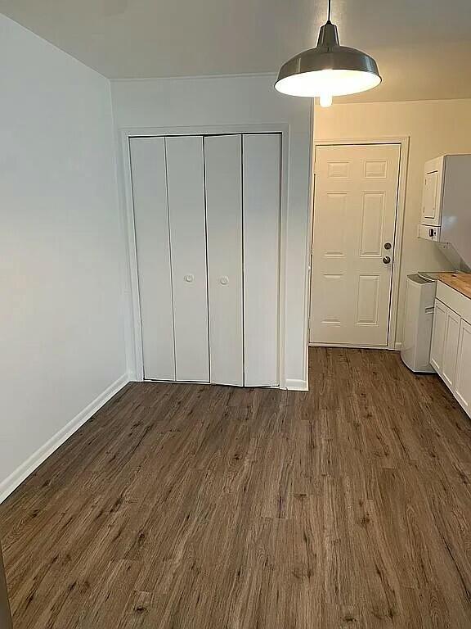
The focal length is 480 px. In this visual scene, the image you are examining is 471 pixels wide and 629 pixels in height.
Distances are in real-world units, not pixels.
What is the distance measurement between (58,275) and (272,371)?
1950 millimetres

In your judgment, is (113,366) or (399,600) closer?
(399,600)

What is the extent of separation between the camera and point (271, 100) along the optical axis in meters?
3.67

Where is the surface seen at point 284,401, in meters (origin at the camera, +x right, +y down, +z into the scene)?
(0.39, 0.70, 3.90)

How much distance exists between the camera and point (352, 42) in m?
2.88

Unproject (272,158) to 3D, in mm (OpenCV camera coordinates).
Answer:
(291, -1218, 3775)

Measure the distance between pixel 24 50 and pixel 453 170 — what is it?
3.30 meters

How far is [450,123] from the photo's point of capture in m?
4.58

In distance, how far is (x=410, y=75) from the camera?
362 cm

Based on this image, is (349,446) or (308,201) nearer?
(349,446)

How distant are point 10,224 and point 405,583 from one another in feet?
8.51

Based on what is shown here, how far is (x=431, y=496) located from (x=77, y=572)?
183 centimetres

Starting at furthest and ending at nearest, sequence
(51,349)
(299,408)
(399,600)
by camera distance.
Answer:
(299,408) > (51,349) > (399,600)

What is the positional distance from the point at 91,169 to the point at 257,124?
1.30 metres

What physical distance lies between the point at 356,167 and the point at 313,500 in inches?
136

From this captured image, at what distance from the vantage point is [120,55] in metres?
3.18

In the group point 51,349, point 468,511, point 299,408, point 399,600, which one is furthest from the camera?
point 299,408

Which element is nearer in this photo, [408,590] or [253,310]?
[408,590]

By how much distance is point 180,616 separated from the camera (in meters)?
1.87

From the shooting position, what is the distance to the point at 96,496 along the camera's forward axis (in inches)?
104

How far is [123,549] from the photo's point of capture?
2240mm

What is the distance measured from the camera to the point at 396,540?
2.29m

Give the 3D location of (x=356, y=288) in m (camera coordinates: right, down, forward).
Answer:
(1.29, -0.27, 5.14)
